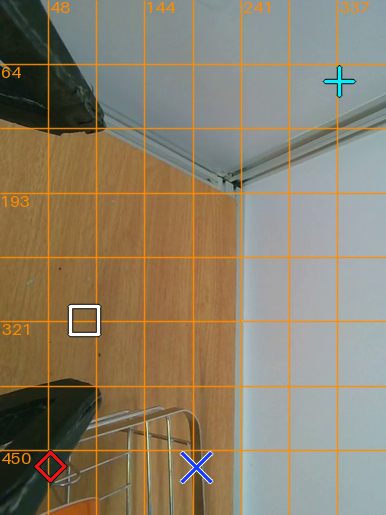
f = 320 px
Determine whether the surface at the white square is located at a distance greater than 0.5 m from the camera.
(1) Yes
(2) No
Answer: (2)
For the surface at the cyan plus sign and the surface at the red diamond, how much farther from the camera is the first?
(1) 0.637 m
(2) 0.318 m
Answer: (2)
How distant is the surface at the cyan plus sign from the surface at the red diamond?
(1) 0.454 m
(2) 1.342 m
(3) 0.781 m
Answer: (1)
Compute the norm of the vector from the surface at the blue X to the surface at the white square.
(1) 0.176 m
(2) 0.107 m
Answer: (1)
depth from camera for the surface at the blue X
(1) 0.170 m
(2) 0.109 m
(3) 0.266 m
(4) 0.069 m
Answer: (3)
